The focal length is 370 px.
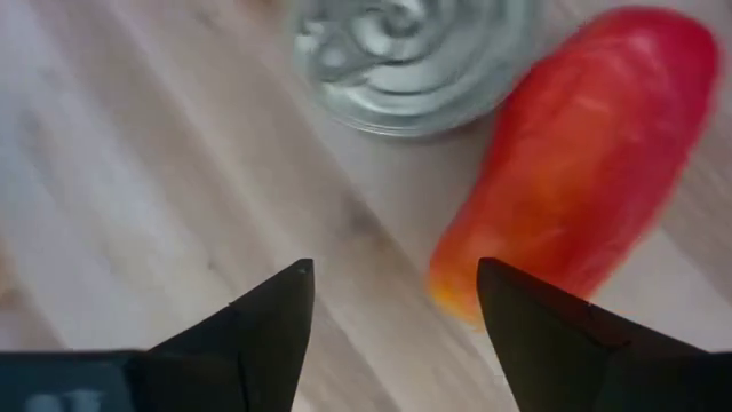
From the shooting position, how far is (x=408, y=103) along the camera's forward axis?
120mm

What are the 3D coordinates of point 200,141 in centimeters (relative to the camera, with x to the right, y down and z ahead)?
(-8.1, -3.3, 17.7)

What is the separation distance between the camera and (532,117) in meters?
0.109

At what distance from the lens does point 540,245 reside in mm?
106

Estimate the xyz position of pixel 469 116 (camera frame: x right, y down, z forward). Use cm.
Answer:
(3.2, -3.0, 11.9)

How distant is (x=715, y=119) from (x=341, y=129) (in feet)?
0.484

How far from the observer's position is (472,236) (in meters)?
0.115

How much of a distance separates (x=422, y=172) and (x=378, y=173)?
19mm

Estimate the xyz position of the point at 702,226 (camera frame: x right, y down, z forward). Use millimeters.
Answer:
(130, 6, 142)

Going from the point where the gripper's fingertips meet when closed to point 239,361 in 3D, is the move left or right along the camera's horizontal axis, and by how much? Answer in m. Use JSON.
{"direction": "left", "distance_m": 0.030}

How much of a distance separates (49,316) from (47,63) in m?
0.133

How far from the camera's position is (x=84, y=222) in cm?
19.0

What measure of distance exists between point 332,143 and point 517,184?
0.086 m

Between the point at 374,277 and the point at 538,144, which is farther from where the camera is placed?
the point at 374,277

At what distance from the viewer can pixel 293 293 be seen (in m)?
0.081

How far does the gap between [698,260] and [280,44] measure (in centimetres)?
19.6

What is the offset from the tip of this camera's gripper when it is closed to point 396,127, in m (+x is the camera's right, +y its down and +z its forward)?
(-0.001, -0.046, 0.011)

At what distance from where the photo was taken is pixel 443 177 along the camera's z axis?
15.8 centimetres

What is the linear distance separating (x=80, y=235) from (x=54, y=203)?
0.076 feet

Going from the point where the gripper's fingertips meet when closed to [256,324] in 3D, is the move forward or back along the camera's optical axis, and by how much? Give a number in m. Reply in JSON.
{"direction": "back", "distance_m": 0.044}

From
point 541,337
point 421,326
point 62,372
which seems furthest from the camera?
point 421,326

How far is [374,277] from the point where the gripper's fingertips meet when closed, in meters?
0.056

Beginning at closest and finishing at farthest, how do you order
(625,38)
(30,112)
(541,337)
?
(541,337) → (625,38) → (30,112)

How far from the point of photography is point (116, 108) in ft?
0.607

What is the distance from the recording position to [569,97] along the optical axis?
0.344 feet

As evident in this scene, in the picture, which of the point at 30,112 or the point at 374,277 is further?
the point at 30,112

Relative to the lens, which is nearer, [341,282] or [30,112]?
[341,282]
